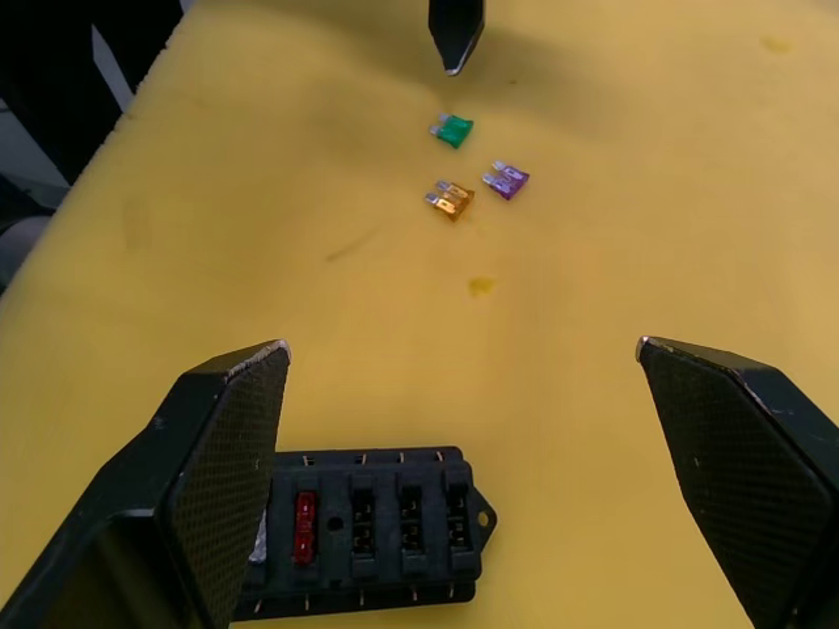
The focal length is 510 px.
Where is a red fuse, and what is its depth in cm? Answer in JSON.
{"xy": [304, 528], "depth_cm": 14.6}
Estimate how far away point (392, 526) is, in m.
0.154
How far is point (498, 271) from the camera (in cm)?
22.7
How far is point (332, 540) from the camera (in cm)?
15.0
